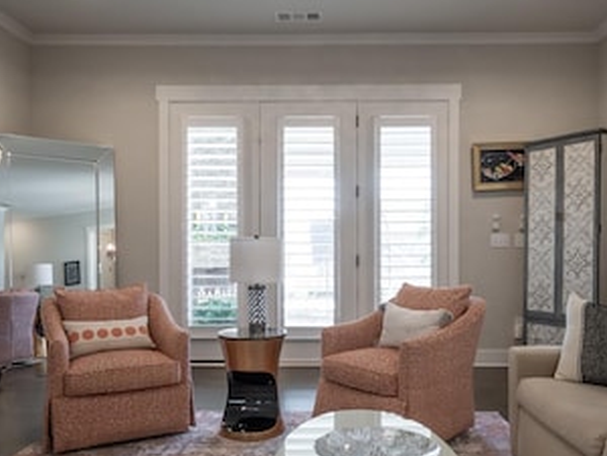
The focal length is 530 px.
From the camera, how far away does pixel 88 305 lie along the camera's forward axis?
3.18 metres

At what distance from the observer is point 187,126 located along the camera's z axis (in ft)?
16.1

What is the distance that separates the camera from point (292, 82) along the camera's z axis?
485 cm

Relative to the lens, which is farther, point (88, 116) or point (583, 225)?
point (88, 116)

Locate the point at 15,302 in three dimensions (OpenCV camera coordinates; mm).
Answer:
(-2305, 612, 4317)

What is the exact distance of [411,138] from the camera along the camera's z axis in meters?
4.78

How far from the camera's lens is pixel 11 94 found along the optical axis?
15.5ft

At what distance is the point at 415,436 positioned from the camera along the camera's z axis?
175 centimetres

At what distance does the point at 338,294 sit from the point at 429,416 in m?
2.10

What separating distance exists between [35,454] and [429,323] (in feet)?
7.30

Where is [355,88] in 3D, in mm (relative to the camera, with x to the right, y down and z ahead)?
(473, -1238, 4786)

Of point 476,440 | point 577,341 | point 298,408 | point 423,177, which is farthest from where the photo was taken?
point 423,177

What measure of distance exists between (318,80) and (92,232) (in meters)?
2.43

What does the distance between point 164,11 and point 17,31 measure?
4.64ft

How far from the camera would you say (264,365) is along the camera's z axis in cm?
317

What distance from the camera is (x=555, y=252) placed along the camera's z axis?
4235mm

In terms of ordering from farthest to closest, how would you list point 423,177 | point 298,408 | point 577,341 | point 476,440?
1. point 423,177
2. point 298,408
3. point 476,440
4. point 577,341

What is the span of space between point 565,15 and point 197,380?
4271 millimetres

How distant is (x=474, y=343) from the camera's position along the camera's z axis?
9.57 feet

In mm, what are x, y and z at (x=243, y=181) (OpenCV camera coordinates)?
(-528, -410, 4834)

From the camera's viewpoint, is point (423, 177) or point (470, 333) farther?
point (423, 177)

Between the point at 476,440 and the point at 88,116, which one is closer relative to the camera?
the point at 476,440

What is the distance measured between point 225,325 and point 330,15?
2.80m
